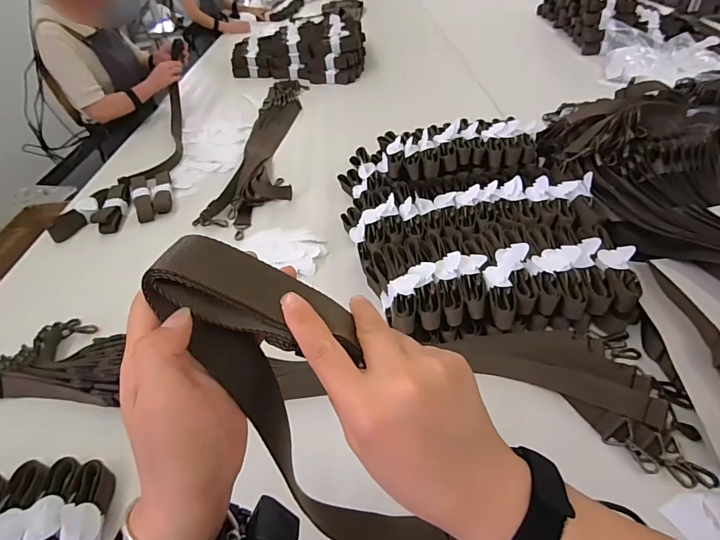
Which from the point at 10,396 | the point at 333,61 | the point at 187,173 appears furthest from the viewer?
the point at 333,61

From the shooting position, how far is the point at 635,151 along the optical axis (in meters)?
0.831

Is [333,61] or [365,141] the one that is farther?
[333,61]

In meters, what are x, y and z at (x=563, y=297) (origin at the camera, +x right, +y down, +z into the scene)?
(0.310, 0.043, 0.637)

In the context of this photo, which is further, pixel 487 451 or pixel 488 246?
pixel 488 246

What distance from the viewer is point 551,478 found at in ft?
0.762

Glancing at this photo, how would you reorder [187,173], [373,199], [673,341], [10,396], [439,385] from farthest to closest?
[187,173] > [373,199] > [10,396] > [673,341] > [439,385]

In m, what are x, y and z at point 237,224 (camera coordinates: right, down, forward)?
(-0.295, -0.110, 1.001)

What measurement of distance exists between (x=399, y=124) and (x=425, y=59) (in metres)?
0.715

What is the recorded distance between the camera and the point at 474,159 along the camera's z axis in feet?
3.092

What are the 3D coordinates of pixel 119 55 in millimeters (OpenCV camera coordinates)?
(-844, -753, 1465)

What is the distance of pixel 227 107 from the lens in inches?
63.22

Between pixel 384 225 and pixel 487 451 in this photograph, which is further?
pixel 384 225

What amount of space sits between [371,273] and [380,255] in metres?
0.041

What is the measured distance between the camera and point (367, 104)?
1.540m

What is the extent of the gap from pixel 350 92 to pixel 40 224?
116.6cm

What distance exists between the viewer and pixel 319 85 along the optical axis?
5.682 feet

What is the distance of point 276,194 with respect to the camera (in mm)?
1048

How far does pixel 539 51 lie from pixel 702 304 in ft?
5.378

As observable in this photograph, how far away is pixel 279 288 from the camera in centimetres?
26.3

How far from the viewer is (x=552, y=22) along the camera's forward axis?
2128 mm

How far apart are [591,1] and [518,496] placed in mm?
2253

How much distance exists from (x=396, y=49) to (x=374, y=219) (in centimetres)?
157.2
